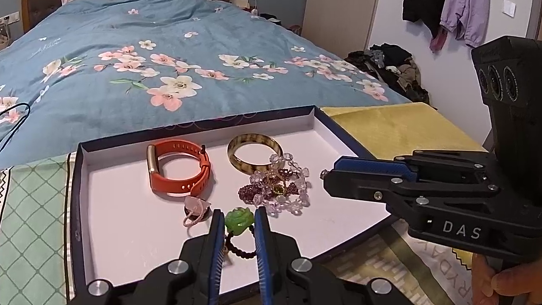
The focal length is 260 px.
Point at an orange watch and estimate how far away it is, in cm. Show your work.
Position in the image: (193, 186)
Edge pixels: (147, 163), (210, 171)
Size in pixels = √((210 − 147)² + (171 − 163)²) = 64 px
Physical size ≈ 5.9 cm
Depth = focal length × physical size ÷ size in pixels = 260 × 5.9 ÷ 64 = 24.0 cm
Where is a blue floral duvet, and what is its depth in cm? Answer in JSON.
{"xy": [162, 56], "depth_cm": 73.9}
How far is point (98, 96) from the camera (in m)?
0.460
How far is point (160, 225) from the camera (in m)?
0.209
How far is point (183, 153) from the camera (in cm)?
28.4
